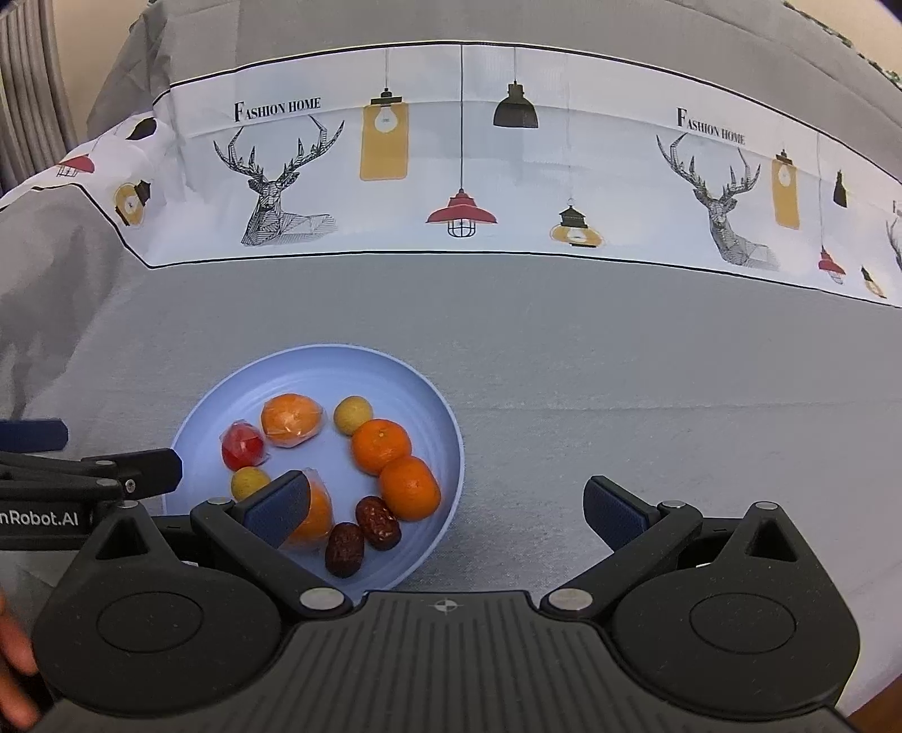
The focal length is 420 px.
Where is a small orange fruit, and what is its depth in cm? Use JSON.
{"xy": [409, 487], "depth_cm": 22.7}
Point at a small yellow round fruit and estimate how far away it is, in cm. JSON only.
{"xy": [352, 410], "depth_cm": 27.6}
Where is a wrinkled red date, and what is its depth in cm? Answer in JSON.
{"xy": [380, 525], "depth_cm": 22.5}
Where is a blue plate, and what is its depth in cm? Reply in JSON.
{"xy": [327, 372], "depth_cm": 31.1}
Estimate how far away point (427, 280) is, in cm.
41.1
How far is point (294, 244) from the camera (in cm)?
45.9
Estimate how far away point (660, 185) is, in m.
0.48
